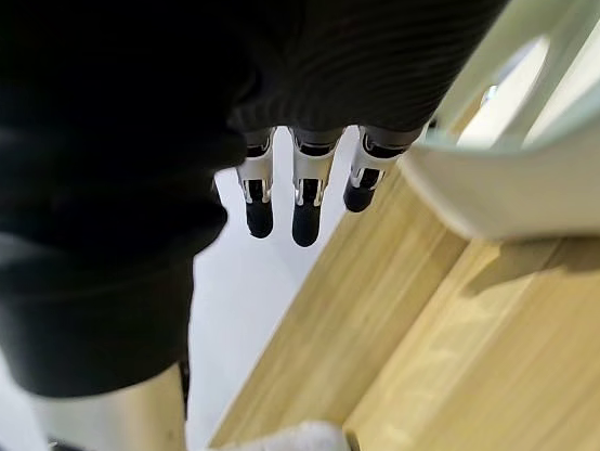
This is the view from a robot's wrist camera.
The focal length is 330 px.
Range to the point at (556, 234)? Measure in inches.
6.6in
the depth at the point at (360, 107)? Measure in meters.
0.077m
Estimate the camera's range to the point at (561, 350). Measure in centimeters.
13.0cm
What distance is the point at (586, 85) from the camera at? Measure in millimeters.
183mm
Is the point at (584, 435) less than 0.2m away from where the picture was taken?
Yes
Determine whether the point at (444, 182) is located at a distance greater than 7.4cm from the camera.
Yes
